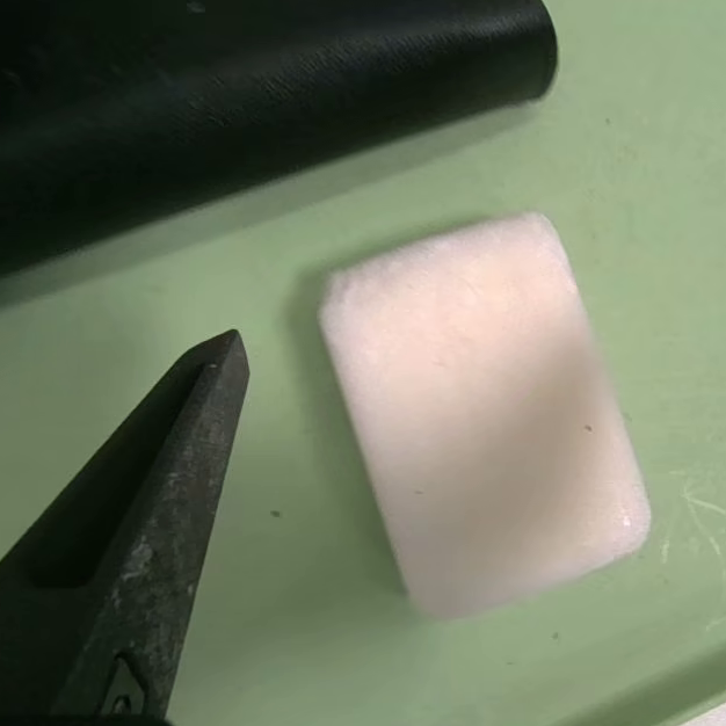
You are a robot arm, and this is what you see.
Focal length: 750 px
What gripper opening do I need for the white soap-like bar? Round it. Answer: about 6 centimetres
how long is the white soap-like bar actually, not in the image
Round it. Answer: about 8 centimetres
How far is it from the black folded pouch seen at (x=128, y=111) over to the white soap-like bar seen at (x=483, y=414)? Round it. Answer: about 10 centimetres
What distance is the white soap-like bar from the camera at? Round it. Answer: about 17 centimetres
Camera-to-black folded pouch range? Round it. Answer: about 16 centimetres
